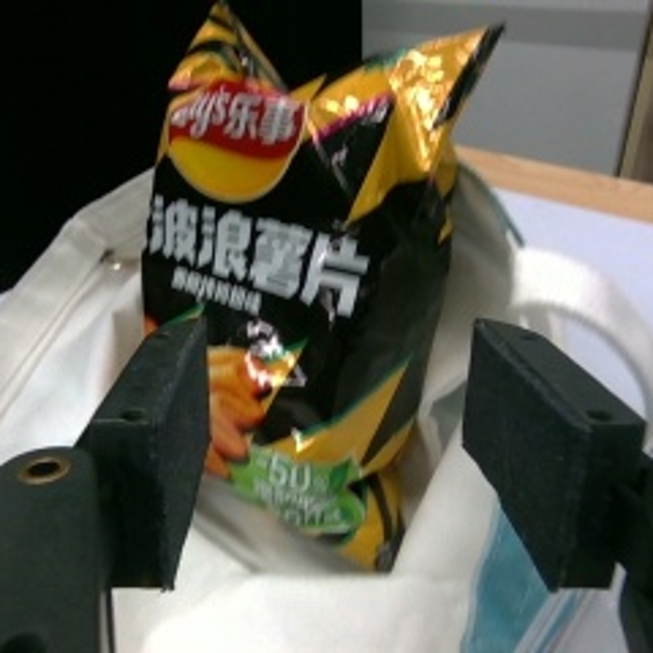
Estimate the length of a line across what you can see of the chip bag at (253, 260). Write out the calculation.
Actual size ≈ 11.2 cm
Opposite edges: (149, 240), (443, 298)
Size in the image = √((443 - 149)² + (298 - 240)²) = 300 px
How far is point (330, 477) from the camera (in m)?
0.21
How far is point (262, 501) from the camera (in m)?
0.22
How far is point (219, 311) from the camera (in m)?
0.21
